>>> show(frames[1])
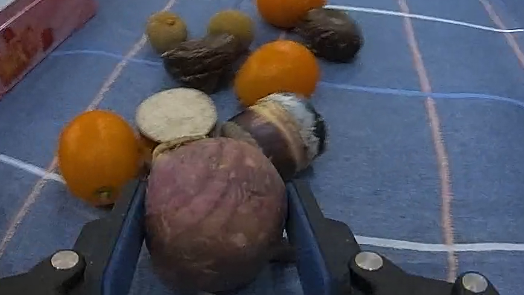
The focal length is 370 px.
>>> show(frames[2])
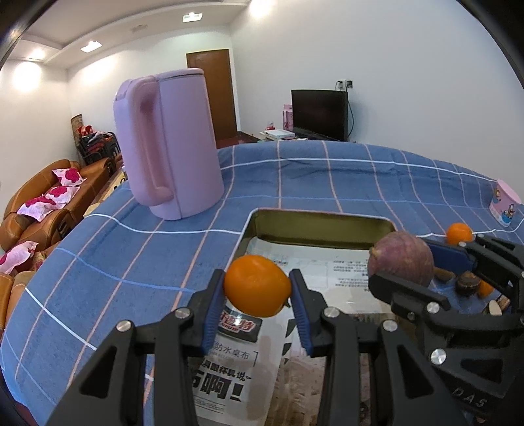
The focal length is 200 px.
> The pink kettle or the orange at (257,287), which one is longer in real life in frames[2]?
pink kettle
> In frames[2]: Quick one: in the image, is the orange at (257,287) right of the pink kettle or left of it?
right
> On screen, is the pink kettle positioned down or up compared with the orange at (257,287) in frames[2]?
up
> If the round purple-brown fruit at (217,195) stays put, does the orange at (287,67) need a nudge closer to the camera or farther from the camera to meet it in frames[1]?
closer
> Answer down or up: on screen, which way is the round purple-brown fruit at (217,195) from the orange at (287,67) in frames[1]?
down
